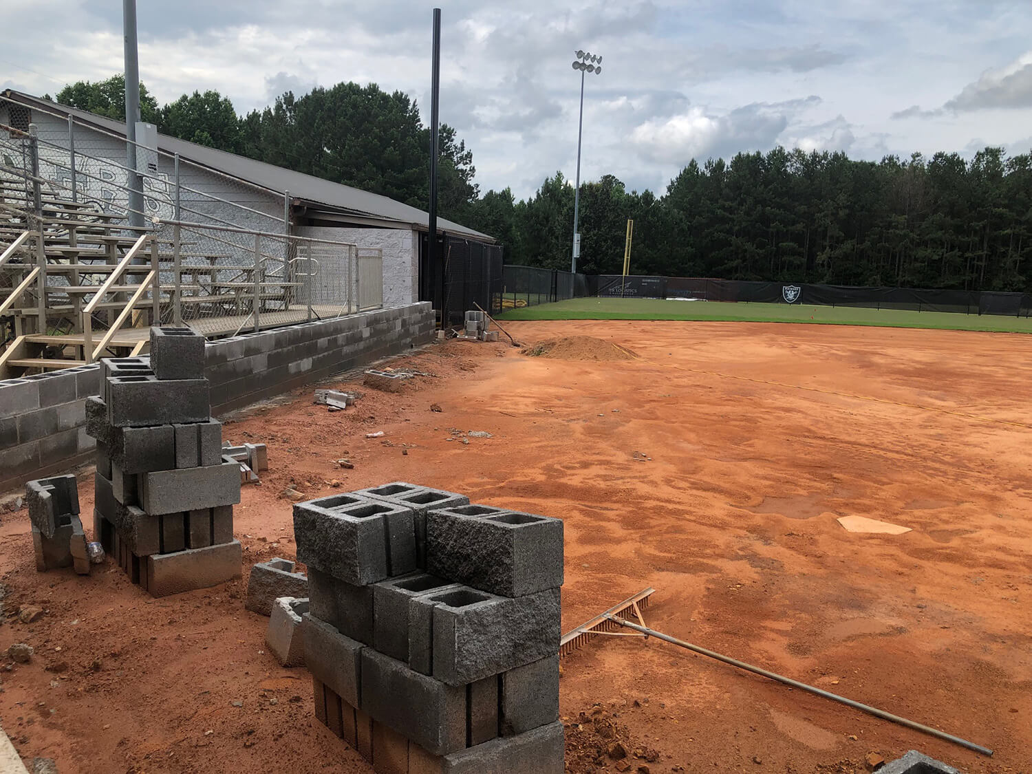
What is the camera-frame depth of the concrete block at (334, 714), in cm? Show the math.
Edge pixels: (324, 684), (342, 737)
Real size across the line of sight ~ 27.2 cm
Size in the image = sqrt((342 - 324)**2 + (737 - 684)**2) = 56 px
Focal length ~ 780 px
Depth = focal length * real size / size in the image = 780 * 27.2 / 56 = 378.9 cm
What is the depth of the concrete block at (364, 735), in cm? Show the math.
Edge pixels: (364, 712), (365, 759)
Real size across the line of sight ~ 22.1 cm
Size in the image = sqrt((365 - 364)**2 + (759 - 712)**2) = 47 px
Depth = focal length * real size / size in the image = 780 * 22.1 / 47 = 366.8 cm
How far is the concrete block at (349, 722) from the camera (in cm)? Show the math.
Edge pixels: (341, 701), (356, 750)
Real size across the line of sight ~ 24.4 cm
Size in the image = sqrt((356 - 341)**2 + (750 - 701)**2) = 51 px
Depth = focal length * real size / size in the image = 780 * 24.4 / 51 = 373.2 cm
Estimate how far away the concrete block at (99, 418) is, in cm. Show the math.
Edge pixels: (96, 396), (98, 442)
Real size across the line of sight ~ 34.8 cm
Size in the image = sqrt((98 - 96)**2 + (442 - 396)**2) = 46 px
Depth = focal length * real size / size in the image = 780 * 34.8 / 46 = 590.1 cm
